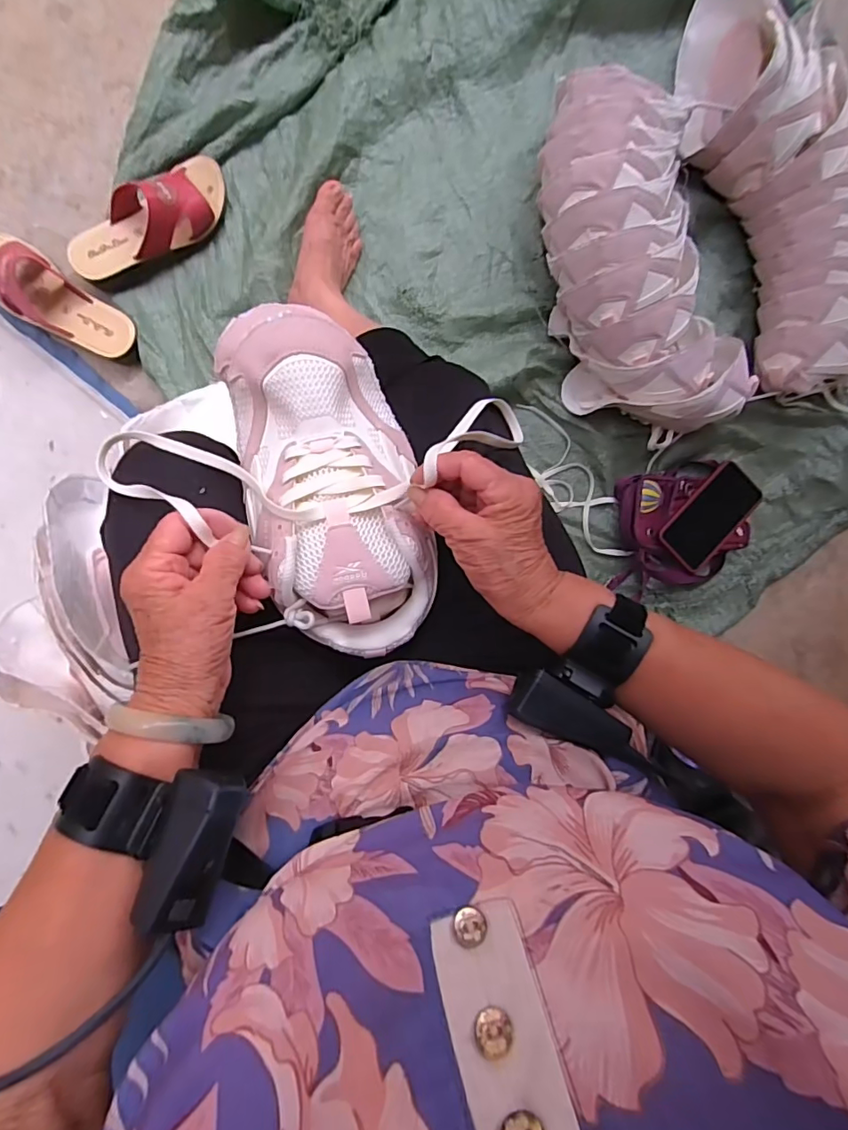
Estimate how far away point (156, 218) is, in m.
0.627
